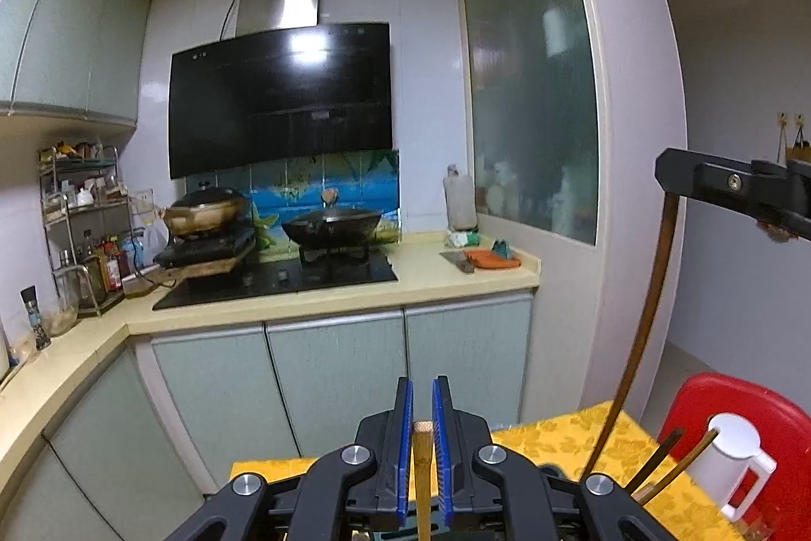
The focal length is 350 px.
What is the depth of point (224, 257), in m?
0.86
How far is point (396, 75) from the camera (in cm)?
115.7
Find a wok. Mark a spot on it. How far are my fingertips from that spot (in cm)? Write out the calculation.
Where the fingertips would meet: pixel (416, 394), depth ≈ 13.1 cm
Wok: pixel (332, 226), depth ≈ 91.3 cm
Ahead = object depth - fingertip depth = 91.3 - 13.1 = 78.2 cm
Right of the fingertips ≈ -23.1 cm
Down from the fingertips ≈ -24.8 cm
Total distance = √(ahead² + right² + down²) = √(78.2² + (-23.1)² + (-24.8)²) = 85.2 cm
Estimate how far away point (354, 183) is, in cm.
127.5
